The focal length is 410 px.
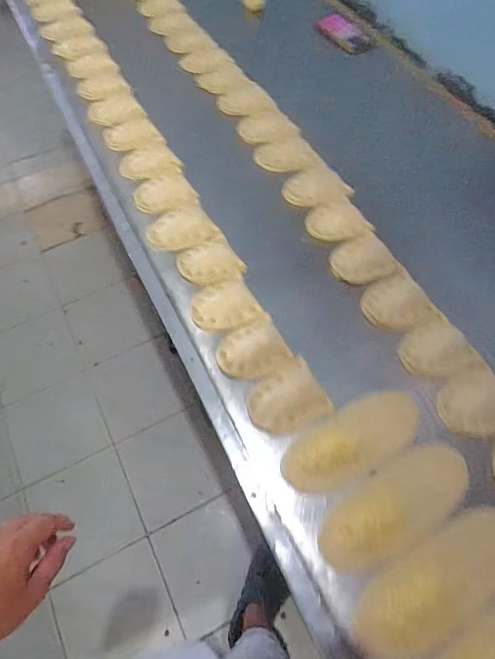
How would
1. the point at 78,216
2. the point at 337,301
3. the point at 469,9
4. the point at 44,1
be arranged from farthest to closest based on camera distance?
the point at 78,216, the point at 44,1, the point at 469,9, the point at 337,301

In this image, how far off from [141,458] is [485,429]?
107.7cm

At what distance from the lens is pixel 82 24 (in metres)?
1.067

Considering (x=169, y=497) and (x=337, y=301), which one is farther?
(x=169, y=497)

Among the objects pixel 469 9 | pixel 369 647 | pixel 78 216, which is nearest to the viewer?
pixel 369 647

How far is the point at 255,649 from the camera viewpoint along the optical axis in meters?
0.692

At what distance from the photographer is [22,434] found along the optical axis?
57.17 inches

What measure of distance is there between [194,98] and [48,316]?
1.075 m

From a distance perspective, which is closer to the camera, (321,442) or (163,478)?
(321,442)

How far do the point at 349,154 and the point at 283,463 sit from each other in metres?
0.942

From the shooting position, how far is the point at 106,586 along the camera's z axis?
49.06 inches

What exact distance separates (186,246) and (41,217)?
148.3 cm

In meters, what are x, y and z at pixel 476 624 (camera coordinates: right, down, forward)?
(0.262, 0.338, 0.474)

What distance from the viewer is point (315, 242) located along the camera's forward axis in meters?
0.735

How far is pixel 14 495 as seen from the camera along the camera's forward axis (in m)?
1.369

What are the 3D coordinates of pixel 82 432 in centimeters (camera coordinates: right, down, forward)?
(-57.3, 35.8, 143.5)

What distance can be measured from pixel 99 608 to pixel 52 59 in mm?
1507

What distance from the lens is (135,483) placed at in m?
1.345

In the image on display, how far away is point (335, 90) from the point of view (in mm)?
1148

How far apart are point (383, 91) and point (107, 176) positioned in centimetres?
74.1

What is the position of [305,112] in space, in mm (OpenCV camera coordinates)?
(171, -636, 1215)

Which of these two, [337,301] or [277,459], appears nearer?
[277,459]

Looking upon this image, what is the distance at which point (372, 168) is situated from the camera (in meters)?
1.133
